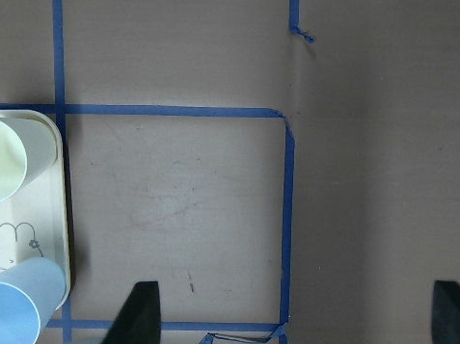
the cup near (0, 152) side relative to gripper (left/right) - left
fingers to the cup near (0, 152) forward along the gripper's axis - 0.312 metres
